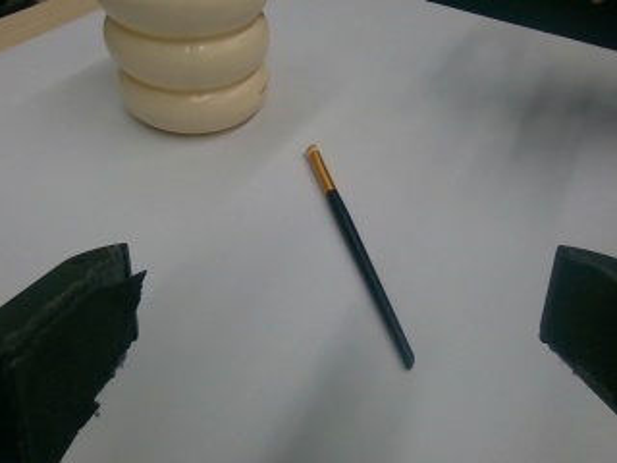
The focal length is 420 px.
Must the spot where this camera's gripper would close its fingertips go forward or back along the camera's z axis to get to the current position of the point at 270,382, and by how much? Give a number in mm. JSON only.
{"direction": "forward", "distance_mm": 70}

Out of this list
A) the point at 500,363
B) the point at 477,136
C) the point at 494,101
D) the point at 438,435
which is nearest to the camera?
the point at 438,435

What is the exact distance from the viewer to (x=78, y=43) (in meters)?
0.346

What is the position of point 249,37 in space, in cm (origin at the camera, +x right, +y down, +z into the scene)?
(-3.6, -11.8, 25.3)

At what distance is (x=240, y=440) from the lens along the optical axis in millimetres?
168

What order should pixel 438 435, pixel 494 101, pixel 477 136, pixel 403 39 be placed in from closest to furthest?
pixel 438 435 → pixel 477 136 → pixel 494 101 → pixel 403 39

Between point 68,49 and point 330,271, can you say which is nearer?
point 330,271

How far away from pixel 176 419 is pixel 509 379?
151mm

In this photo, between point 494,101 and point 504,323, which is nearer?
point 504,323

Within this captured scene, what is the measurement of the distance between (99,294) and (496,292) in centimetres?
20.6

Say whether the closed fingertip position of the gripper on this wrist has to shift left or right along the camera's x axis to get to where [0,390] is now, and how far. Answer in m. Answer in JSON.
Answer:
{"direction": "left", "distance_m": 0.048}

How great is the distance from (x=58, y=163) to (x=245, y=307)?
6.16 inches

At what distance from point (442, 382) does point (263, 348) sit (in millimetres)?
83

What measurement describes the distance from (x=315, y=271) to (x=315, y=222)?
34 mm

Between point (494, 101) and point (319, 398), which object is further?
point (494, 101)

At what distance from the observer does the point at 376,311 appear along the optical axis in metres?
0.211

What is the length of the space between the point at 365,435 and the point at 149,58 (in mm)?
227

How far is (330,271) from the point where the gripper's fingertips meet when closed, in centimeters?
11.1

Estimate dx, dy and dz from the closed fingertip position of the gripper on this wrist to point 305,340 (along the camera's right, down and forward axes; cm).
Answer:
(-0.9, 4.4, 8.4)

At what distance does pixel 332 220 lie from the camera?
24.6cm

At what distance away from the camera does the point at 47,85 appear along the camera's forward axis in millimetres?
305

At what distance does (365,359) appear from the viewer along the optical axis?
0.638ft

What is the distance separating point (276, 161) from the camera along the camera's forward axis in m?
0.275

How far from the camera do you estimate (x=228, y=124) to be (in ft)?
0.921

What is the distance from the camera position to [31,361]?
57 millimetres

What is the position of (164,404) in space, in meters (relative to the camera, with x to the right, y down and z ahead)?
(-0.060, 0.072, 0.174)

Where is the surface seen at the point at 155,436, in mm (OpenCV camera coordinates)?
(-61, 82, 165)
